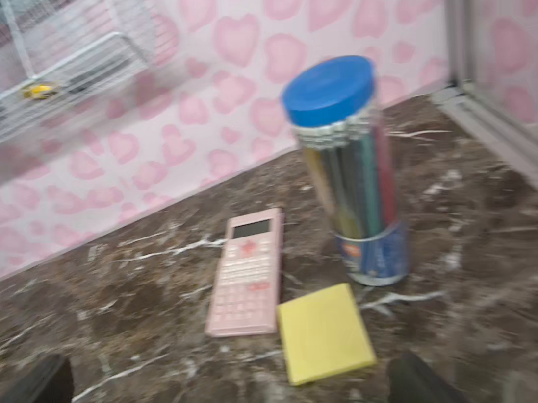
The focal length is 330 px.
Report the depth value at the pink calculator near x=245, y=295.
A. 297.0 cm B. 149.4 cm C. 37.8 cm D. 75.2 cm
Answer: C.
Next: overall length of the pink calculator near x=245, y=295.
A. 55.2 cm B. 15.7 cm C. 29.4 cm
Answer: B.
